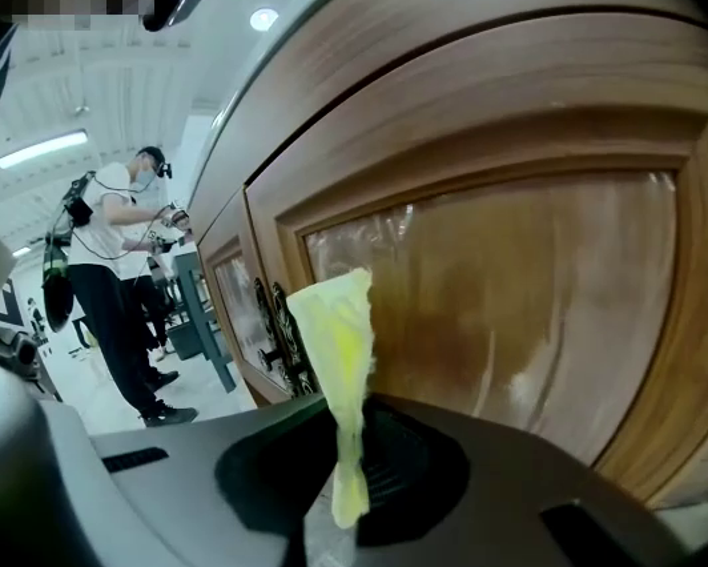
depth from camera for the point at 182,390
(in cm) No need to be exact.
Estimated at 94 centimeters.
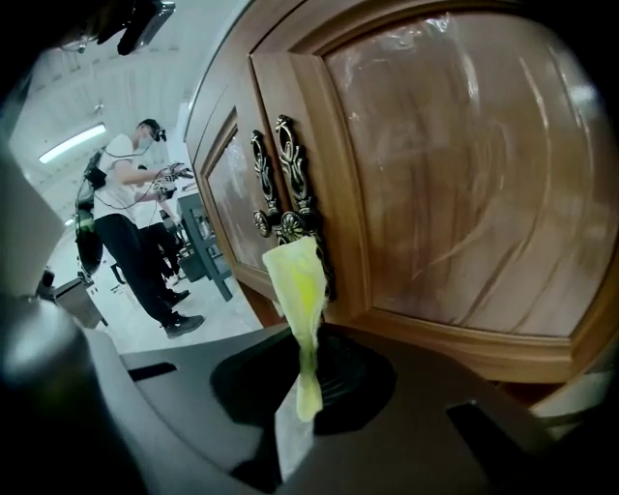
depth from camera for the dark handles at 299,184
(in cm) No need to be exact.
Estimated at 9 centimeters.
